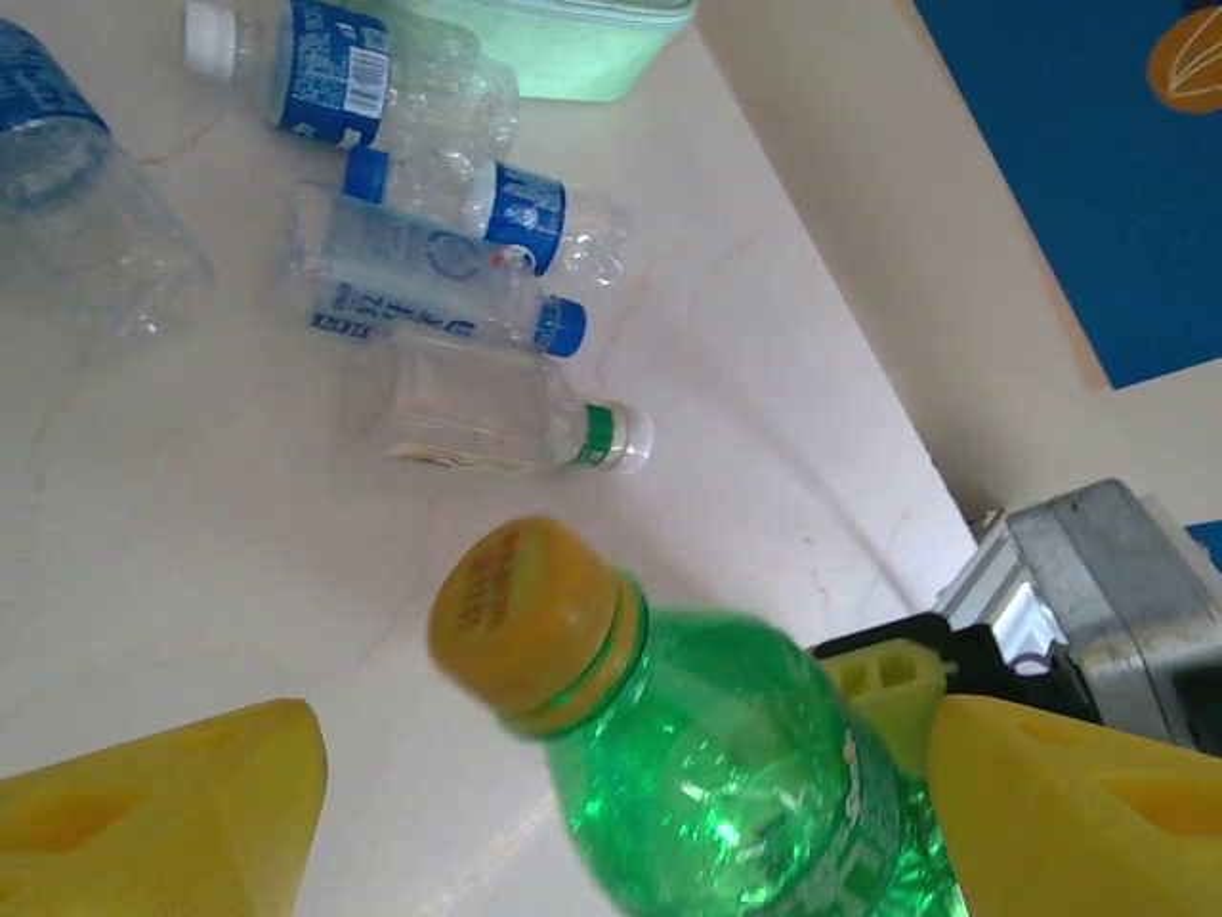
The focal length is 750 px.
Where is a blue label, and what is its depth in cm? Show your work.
Location: (340, 62)
Edge pixels: (291, 71), (388, 79)
Size in pixels = sqrt((388 - 291)^2 + (79 - 71)^2) = 97 px
True size ≈ 4.4 cm
Distance = focal length * true size / size in pixels = 750 * 4.4 / 97 = 34.0 cm
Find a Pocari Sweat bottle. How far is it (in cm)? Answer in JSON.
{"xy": [86, 224], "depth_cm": 30.0}
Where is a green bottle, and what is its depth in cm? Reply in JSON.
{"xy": [722, 791], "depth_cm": 13.0}
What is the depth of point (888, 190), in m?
0.641
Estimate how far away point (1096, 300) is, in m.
0.569
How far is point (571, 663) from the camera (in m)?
0.121
